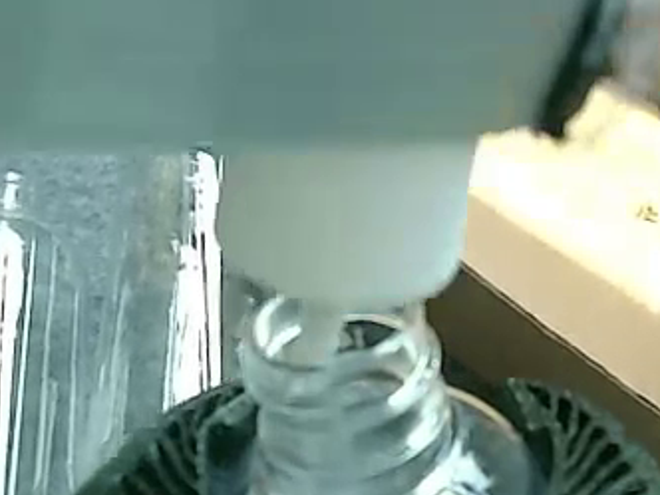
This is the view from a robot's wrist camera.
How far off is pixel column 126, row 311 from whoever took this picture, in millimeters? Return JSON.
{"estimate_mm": 246}

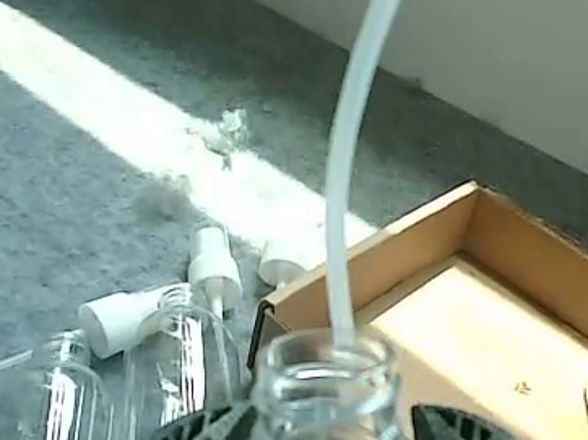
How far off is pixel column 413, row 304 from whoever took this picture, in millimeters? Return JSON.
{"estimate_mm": 344}

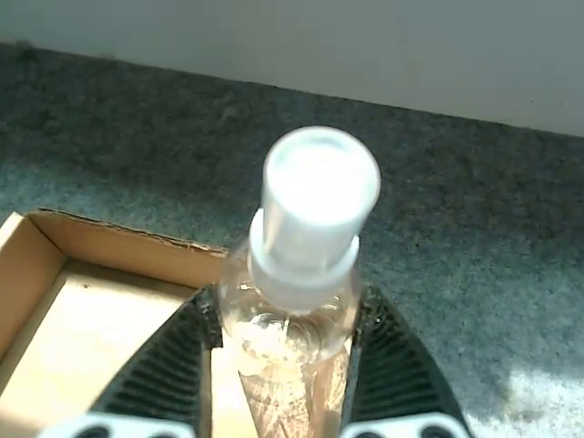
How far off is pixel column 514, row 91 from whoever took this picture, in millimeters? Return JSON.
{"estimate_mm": 258}

